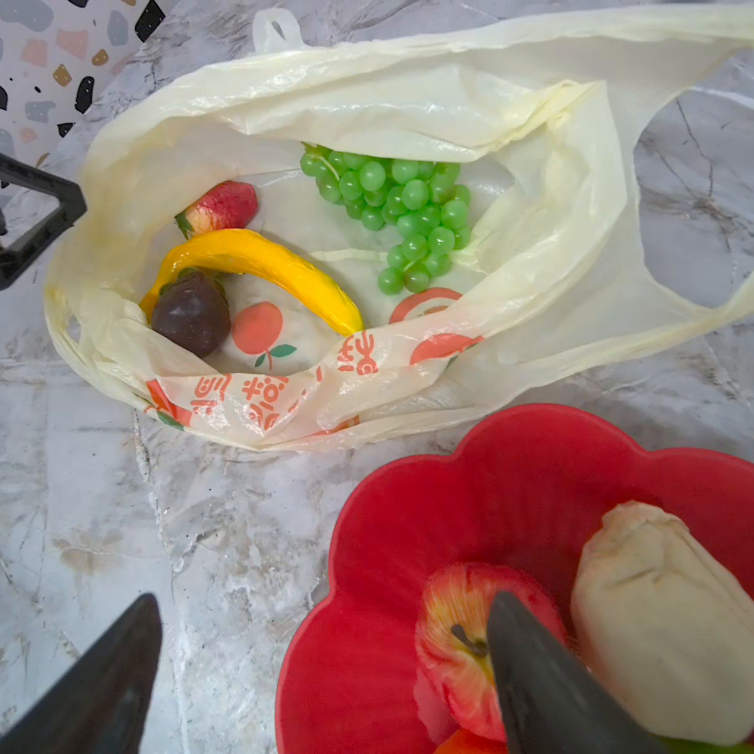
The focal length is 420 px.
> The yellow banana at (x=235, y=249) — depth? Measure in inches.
13.2
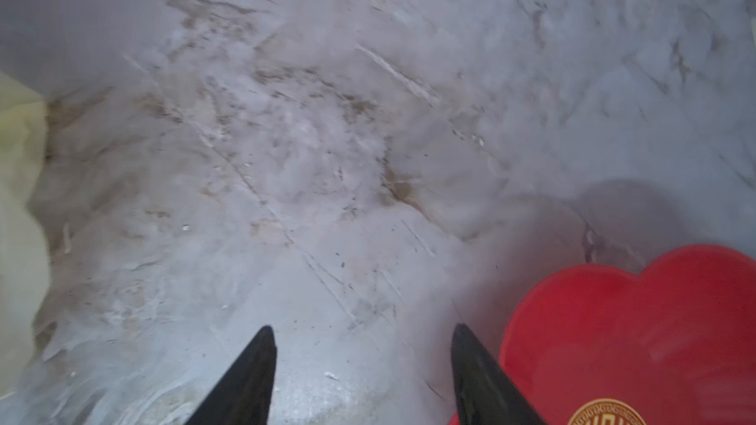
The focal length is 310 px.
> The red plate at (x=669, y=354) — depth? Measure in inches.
7.6
